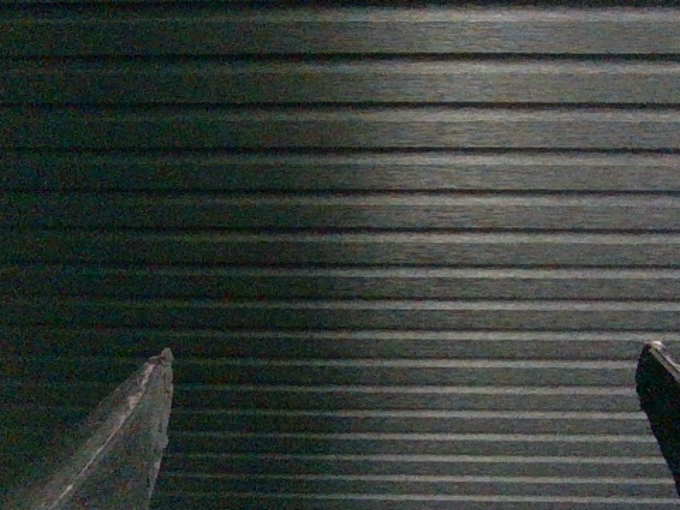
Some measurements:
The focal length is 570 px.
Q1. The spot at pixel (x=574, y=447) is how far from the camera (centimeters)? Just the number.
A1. 37.4

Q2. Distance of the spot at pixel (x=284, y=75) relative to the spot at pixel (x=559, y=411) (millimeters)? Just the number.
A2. 264

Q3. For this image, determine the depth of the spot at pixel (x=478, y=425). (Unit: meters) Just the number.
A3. 0.368

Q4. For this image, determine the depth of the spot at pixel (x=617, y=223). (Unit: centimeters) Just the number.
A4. 28.8

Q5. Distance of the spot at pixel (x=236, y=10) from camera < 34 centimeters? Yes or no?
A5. yes

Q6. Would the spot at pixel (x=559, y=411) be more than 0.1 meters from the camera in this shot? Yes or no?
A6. yes

